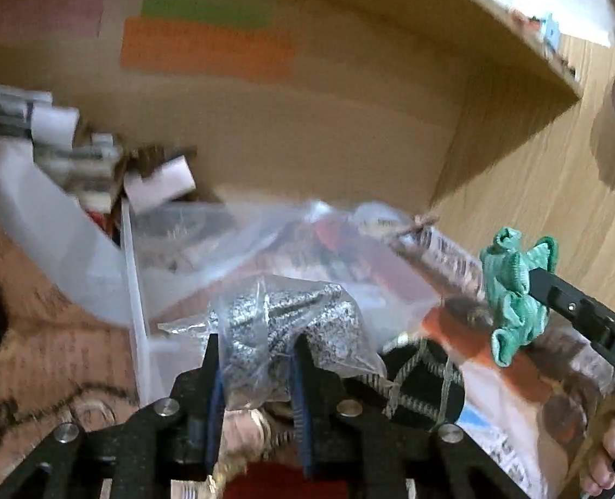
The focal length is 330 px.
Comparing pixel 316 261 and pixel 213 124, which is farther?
pixel 316 261

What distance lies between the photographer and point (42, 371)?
17.7cm

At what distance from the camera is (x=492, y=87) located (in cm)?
44.0

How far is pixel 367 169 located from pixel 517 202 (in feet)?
0.796

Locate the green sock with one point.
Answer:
(514, 289)

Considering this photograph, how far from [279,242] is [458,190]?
33.4 centimetres

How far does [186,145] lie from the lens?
37.8cm

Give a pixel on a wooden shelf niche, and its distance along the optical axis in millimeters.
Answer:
[313, 126], 434 millimeters

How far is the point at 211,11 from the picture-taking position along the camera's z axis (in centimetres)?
29.8

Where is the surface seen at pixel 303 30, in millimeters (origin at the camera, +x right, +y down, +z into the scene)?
(4, -273, 352)

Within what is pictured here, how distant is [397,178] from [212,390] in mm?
514

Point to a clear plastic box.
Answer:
[139,289]

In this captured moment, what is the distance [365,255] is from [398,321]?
11.5cm

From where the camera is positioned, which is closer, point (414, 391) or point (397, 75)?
point (414, 391)

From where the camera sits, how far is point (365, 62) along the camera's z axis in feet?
1.332

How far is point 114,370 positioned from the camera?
20.8 cm

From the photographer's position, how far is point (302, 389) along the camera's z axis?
0.090 m

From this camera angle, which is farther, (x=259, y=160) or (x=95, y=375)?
(x=259, y=160)

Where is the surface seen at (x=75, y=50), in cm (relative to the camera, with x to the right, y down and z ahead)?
(-24.6, -22.9, 25.4)

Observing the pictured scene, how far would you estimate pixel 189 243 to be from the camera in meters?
0.336
